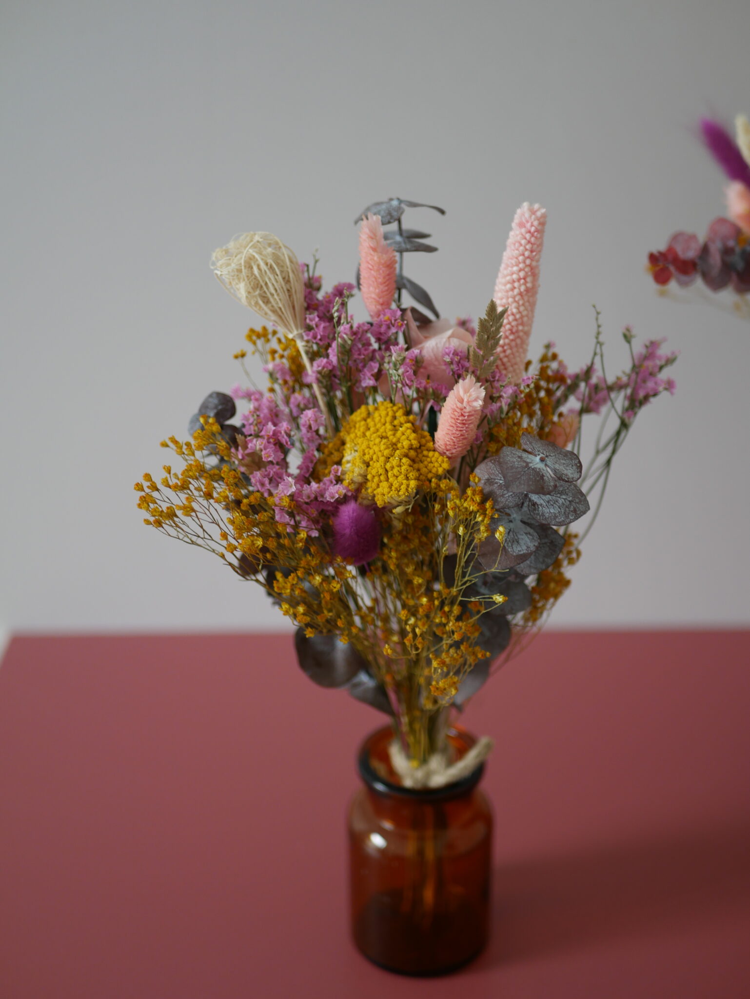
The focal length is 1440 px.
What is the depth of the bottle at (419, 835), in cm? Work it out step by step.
Opposite edges: (391, 726), (391, 971)
True span: about 11.3 cm
Span in pixels = 971 - 726 = 245 px
Distance = focal length * true span / span in pixels = 1440 * 11.3 / 245 = 66.4 cm
